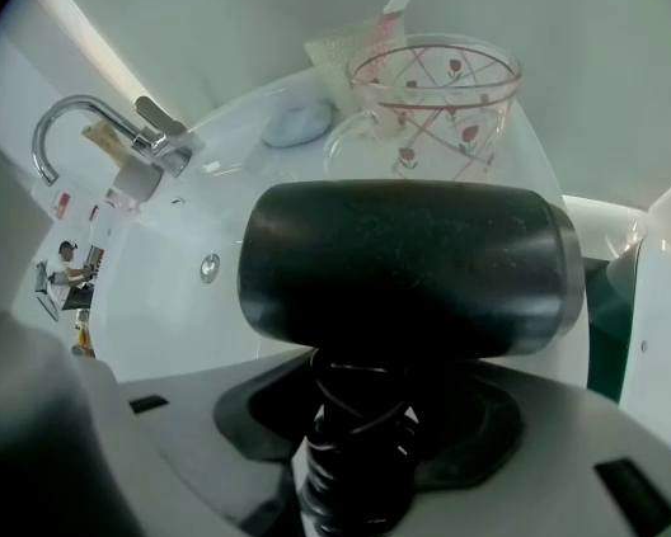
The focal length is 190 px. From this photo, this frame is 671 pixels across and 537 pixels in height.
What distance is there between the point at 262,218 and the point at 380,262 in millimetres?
50

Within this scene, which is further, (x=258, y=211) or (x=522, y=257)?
(x=258, y=211)

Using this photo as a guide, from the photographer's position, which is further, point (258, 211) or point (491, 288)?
point (258, 211)

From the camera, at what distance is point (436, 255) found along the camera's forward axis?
57mm

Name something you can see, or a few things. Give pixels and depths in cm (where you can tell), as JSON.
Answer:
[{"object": "dryer", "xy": [400, 262], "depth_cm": 6.0}, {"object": "cup", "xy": [435, 94]}]

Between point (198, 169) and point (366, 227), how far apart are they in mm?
502

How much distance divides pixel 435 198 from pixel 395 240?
0.074ft

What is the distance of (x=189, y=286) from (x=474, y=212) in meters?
0.41

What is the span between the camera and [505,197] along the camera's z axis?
5.5 cm

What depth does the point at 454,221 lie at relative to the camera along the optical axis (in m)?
0.06

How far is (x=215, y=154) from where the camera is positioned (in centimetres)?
36.4

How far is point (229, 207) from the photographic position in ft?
1.03

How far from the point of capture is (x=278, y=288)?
7.2cm

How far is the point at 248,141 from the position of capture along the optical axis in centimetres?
33.8

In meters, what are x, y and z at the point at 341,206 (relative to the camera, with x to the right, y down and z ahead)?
(0.002, -0.022, 0.067)

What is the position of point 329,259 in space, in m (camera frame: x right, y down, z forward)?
(-0.002, -0.003, 0.065)

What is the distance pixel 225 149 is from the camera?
0.36m
